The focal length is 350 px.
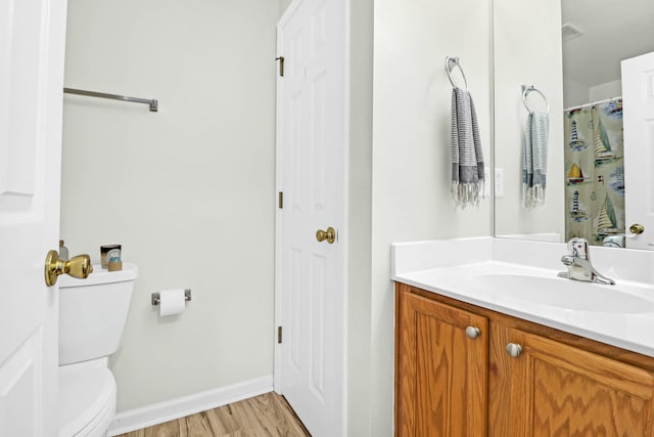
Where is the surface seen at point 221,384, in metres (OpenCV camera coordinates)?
(-0.56, 0.87, 1.82)

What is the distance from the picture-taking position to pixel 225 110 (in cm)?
181

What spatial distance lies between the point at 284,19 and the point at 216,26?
1.17 ft

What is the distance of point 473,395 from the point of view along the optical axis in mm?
915

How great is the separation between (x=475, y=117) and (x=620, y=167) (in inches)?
19.1

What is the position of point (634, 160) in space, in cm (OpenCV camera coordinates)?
(95, -18, 107)

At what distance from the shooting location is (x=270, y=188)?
1.94 m

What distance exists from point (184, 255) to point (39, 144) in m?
1.21

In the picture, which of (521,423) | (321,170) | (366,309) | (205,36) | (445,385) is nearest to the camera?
(521,423)

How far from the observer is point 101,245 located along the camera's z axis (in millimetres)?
1528

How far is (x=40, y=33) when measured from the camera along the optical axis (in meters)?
0.55

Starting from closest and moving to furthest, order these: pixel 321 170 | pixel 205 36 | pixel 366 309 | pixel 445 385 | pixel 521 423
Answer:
1. pixel 521 423
2. pixel 445 385
3. pixel 366 309
4. pixel 321 170
5. pixel 205 36

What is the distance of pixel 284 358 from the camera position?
6.11ft

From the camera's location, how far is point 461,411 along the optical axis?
95cm

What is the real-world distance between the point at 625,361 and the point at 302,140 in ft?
4.48

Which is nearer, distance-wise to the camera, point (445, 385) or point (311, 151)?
point (445, 385)

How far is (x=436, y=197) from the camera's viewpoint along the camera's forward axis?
131 cm

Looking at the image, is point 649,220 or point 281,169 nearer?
point 649,220

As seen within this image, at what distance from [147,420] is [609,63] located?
236 centimetres

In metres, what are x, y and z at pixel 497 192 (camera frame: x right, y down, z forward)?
(0.73, -0.11, 1.48)

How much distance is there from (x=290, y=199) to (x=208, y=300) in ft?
2.20

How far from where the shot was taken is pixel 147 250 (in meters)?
1.64
